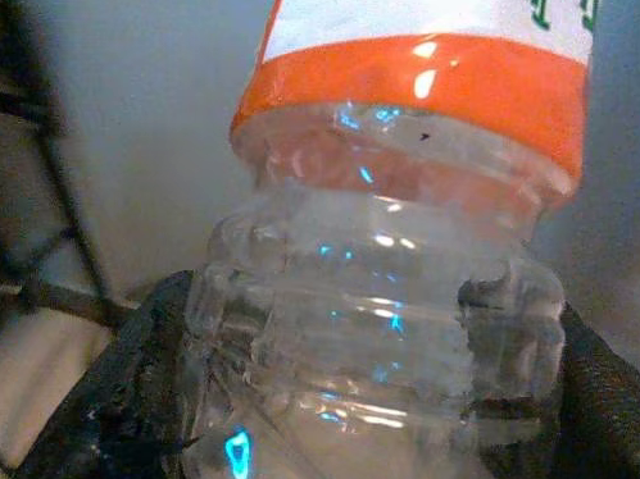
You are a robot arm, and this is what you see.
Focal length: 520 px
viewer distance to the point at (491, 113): 6.7 centimeters.
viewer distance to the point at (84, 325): 91.6 centimeters.
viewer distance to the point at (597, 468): 6.3 centimeters.
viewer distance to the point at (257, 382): 7.2 centimeters.
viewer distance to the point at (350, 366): 7.1 centimeters.
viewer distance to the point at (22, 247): 89.3 centimeters.
